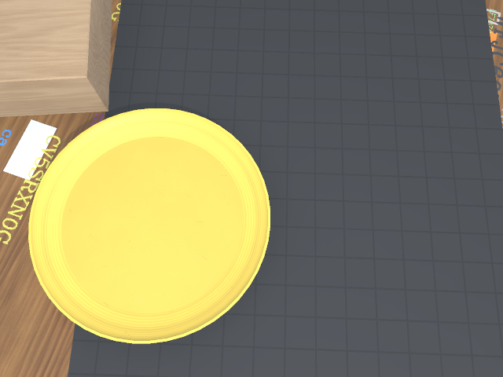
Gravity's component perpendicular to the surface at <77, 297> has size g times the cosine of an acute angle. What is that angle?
approx. 23°
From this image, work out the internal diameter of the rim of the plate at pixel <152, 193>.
approx. 13.4 cm
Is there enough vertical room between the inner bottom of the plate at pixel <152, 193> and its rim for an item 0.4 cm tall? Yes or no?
yes
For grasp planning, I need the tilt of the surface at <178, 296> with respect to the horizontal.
approx. 0°
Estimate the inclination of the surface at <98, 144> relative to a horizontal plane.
approx. 24°
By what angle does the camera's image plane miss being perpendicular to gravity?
approx. 17°
